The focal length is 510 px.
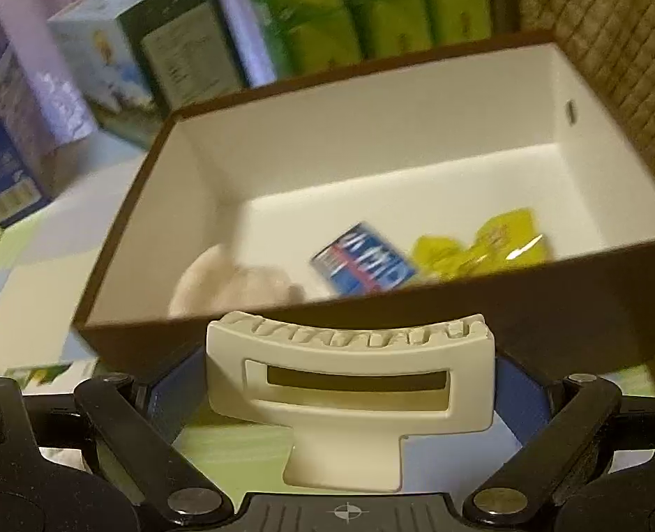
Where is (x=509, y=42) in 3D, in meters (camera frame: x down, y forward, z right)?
(-0.178, 0.374, 0.146)

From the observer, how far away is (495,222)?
14.30 inches

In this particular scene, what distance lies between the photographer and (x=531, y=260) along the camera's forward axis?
0.326m

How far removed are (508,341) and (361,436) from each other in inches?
6.06

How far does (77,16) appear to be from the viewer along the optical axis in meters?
0.531

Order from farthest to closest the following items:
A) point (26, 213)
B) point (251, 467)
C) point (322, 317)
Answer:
point (26, 213)
point (251, 467)
point (322, 317)

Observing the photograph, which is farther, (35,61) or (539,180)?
(35,61)

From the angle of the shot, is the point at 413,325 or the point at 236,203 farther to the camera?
the point at 236,203

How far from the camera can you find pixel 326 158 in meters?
0.464

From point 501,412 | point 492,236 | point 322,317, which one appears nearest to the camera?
point 501,412

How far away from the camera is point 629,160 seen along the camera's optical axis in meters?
0.270

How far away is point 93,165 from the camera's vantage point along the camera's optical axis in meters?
0.661

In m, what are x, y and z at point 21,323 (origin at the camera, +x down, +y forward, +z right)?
(0.064, 0.472, -0.314)

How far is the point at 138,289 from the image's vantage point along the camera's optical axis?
346mm

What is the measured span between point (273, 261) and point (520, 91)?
0.255 metres

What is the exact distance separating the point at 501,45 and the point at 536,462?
386mm

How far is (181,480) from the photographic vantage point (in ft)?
0.213

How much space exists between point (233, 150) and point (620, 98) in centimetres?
53.0

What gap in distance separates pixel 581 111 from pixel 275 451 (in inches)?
12.63

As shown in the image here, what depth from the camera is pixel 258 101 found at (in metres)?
0.423

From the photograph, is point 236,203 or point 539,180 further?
point 236,203

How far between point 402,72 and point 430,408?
1.097 feet

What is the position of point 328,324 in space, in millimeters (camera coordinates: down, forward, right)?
(28, 245, 0)
